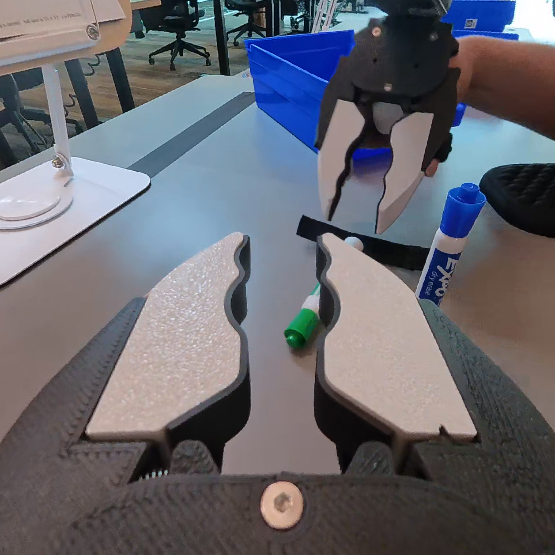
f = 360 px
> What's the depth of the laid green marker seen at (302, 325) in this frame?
25.1cm
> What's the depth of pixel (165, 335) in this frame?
8.4cm
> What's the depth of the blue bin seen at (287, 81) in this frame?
48.0cm
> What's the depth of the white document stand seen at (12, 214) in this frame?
36.7cm
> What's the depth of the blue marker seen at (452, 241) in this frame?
19.9cm
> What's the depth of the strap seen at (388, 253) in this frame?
32.0cm
